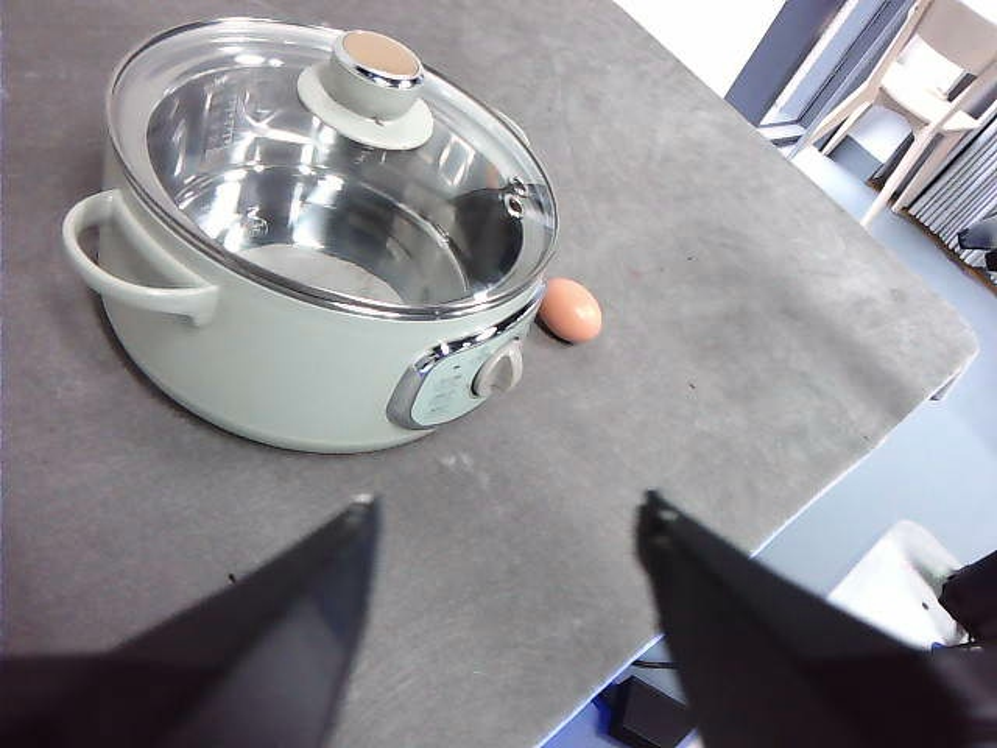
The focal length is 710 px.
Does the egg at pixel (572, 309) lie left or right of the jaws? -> Right
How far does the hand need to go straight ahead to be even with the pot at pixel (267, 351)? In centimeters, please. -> About 20.3 centimeters
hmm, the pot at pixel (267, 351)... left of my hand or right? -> Left
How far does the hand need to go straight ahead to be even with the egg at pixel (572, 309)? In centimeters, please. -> About 41.5 centimeters
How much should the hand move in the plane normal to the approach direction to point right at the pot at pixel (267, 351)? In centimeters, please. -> Left: 11.5 centimeters, down: 3.5 centimeters
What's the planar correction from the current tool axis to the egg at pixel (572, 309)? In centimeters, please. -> Right: 4.9 centimeters, down: 7.2 centimeters
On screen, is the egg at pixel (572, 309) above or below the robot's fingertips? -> Above
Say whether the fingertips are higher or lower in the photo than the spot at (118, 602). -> Higher
